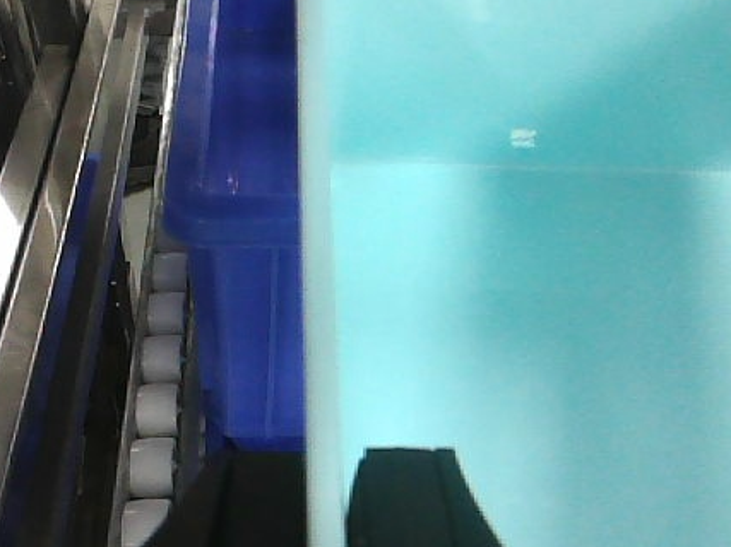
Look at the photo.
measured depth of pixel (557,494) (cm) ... 21.2
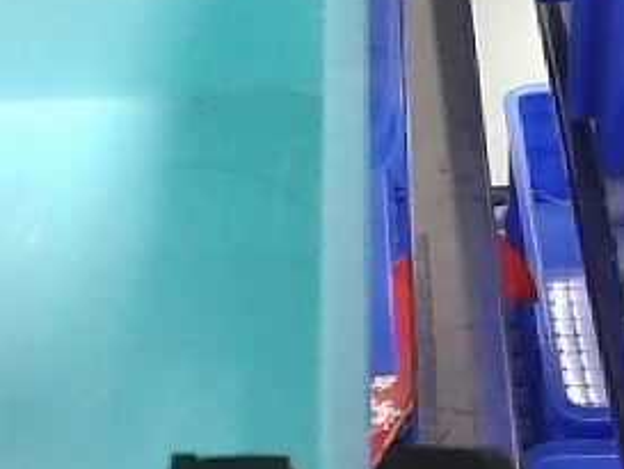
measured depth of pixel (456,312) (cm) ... 47.0
